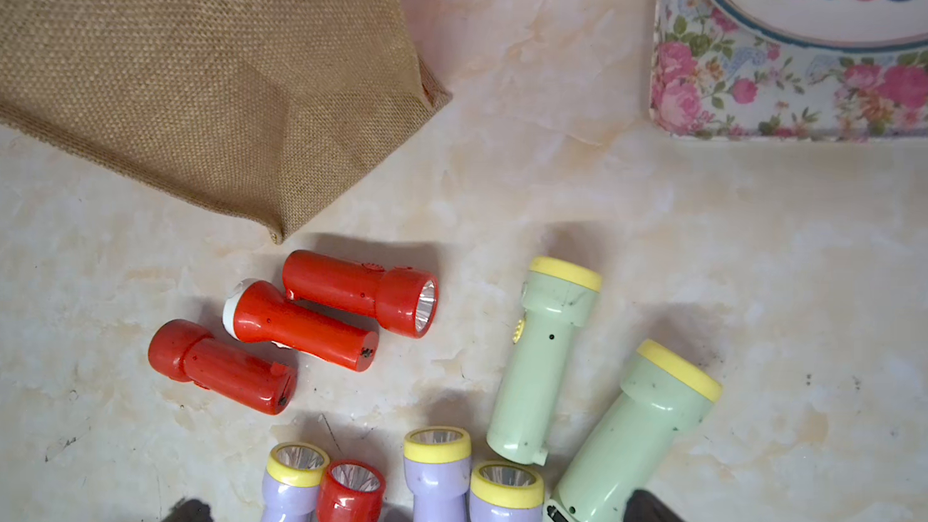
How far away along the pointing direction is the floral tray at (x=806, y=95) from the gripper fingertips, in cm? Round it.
23 centimetres
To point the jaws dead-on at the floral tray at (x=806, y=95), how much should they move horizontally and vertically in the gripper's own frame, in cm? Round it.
right: 24 centimetres and up: 7 centimetres
